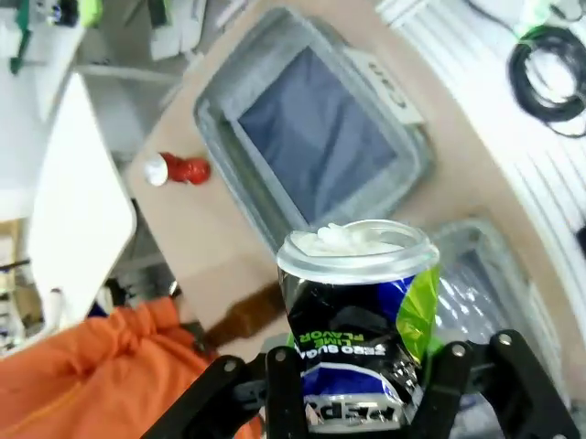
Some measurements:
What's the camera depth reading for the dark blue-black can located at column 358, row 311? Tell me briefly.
The dark blue-black can located at column 358, row 311 sits about 10 cm away.

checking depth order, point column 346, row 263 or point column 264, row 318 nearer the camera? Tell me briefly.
I'd say point column 346, row 263.

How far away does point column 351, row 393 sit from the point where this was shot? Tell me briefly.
The camera is 9 cm from point column 351, row 393.

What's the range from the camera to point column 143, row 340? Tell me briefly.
Somewhere near 63 cm.

